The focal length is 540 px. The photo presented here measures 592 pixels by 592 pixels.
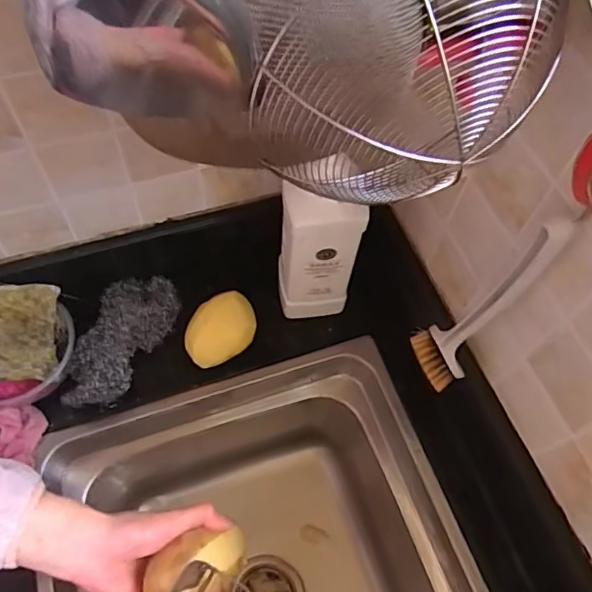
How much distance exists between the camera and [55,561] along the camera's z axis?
0.43 m

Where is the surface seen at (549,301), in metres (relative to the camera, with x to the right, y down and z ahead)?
(0.201, 0.005, 0.432)

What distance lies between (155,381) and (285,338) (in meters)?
0.17

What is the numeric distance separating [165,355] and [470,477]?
374 millimetres

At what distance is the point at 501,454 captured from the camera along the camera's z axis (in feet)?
1.91

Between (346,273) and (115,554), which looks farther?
(346,273)

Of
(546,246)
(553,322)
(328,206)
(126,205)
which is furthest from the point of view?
(126,205)

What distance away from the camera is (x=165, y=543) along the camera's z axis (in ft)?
1.49

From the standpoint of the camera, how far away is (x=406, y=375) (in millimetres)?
660

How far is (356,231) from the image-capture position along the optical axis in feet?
1.74

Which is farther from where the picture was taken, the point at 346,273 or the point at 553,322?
the point at 346,273

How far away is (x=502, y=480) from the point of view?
22.81 inches

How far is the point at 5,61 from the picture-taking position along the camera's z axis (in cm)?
40.8

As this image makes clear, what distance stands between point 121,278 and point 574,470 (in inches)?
20.32

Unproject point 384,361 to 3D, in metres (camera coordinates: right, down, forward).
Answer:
(0.110, 0.082, 0.675)

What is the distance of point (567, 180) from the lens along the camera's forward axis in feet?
1.23

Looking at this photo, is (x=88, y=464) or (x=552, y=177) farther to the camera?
(x=88, y=464)

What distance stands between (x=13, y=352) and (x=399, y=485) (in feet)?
1.52

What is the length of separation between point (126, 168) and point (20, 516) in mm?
326

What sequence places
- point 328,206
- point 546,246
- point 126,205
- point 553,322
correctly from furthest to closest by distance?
1. point 126,205
2. point 328,206
3. point 553,322
4. point 546,246

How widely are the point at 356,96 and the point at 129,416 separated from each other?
467 mm

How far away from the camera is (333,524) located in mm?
787

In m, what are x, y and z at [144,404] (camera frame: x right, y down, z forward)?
(-0.175, 0.125, 0.620)
